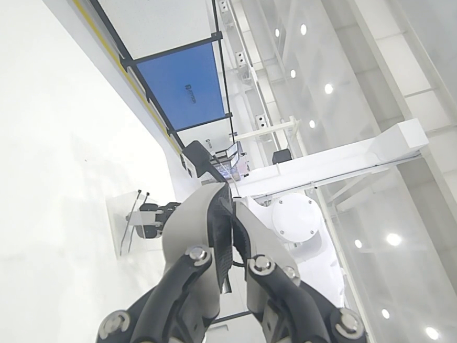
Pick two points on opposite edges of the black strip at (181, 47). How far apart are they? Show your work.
Real size ≈ 81.6 cm
Opposite edges: (134, 64), (221, 34)
Size in pixels = √((221 − 134)² + (64 − 34)²) = 92 px
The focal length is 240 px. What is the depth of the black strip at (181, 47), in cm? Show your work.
Depth = focal length × real size / size in pixels = 240 × 81.6 / 92 = 212.9 cm
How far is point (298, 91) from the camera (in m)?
4.883
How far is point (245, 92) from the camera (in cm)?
516.6
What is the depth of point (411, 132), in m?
2.544
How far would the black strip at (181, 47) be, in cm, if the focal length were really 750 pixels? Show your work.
Depth = focal length × real size / size in pixels = 750 × 81.6 / 92 = 665.2 cm
